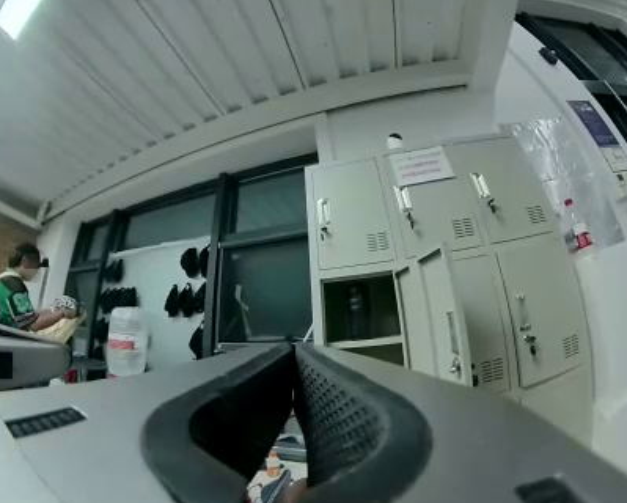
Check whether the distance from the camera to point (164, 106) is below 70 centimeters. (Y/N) N
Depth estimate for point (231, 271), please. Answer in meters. Roughly 1.974 meters.
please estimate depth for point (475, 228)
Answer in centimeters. 76.3 centimeters from the camera.
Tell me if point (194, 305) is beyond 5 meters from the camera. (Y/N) N
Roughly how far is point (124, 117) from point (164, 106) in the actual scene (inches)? It's about 18.1 inches.
